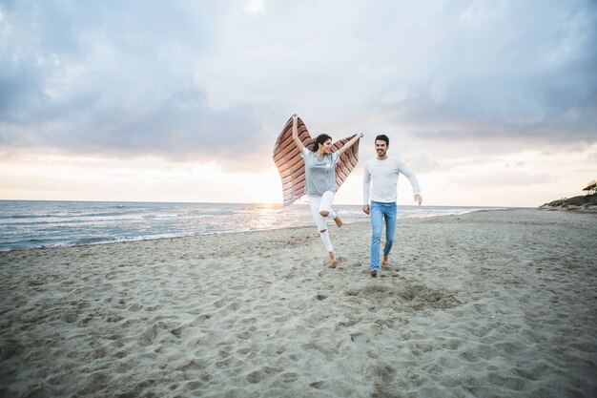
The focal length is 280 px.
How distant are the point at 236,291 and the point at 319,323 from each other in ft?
6.26

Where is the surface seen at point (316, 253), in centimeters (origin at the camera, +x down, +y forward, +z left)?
(157, 817, -51)

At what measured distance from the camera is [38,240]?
15156 millimetres

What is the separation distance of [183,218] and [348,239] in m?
28.4

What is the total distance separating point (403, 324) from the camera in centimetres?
339

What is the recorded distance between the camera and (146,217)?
1358 inches

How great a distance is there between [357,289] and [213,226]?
21388 millimetres

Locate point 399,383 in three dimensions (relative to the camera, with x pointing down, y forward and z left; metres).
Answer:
(1.56, 2.41, -0.86)

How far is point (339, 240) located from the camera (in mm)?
10633

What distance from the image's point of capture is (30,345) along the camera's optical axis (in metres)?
3.16

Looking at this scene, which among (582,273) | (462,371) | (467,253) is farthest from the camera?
(467,253)

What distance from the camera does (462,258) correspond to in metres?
6.74

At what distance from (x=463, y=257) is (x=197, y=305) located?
6.08 meters

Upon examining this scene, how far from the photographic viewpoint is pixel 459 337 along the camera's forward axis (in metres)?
3.09

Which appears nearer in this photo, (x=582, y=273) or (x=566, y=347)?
(x=566, y=347)

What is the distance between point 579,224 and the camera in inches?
567

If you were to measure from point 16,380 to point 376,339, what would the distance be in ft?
11.3

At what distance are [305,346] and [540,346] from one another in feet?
7.73

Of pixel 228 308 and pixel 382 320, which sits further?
pixel 228 308

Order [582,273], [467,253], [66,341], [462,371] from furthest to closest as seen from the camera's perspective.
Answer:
[467,253] > [582,273] > [66,341] > [462,371]

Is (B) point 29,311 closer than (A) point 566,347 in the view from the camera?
No

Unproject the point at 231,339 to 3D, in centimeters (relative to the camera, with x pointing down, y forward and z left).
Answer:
(161, 325, 77)

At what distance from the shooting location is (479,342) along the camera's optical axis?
2.99 metres
